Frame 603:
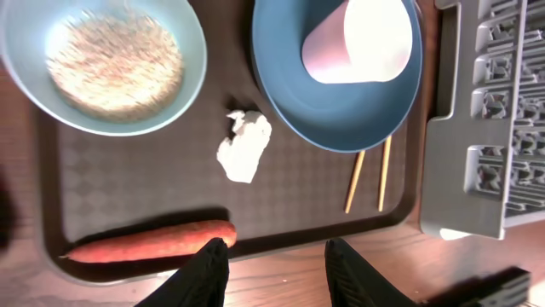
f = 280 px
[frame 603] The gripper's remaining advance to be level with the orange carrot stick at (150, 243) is 10.2 cm.
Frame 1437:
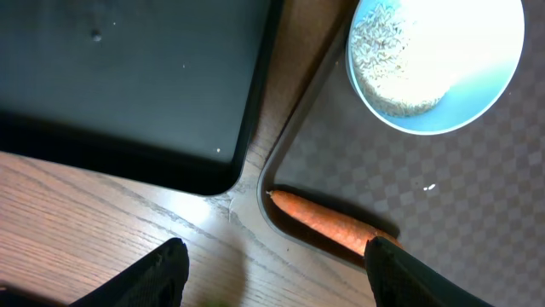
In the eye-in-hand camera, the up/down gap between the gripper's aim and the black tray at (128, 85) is 2.4 cm up.
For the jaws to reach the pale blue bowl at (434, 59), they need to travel 12.7 cm right, 4.4 cm up and 15.7 cm forward.
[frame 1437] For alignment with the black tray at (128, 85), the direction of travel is left.
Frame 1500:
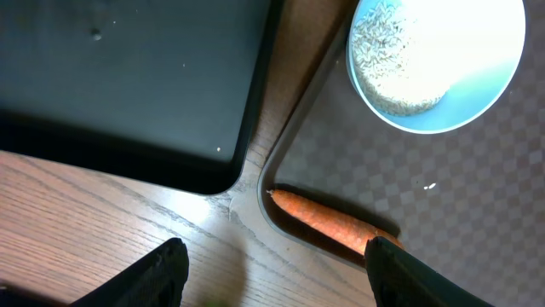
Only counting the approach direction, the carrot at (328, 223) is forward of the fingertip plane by 11.5 cm.
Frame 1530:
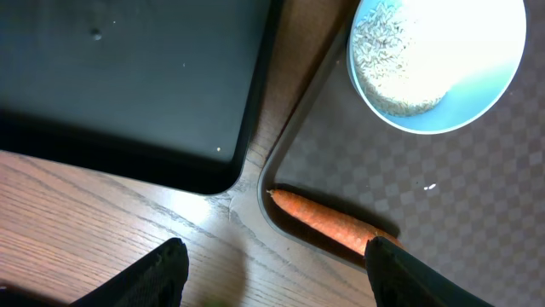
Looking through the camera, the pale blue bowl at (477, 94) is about 20.3 cm away.
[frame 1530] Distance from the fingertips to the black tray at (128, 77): 19.4 cm.
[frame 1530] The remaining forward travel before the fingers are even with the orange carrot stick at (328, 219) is 11.7 cm.
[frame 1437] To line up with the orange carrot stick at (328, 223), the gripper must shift right.
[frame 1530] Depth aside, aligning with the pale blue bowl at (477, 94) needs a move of 15.1 cm right and 2.3 cm up.
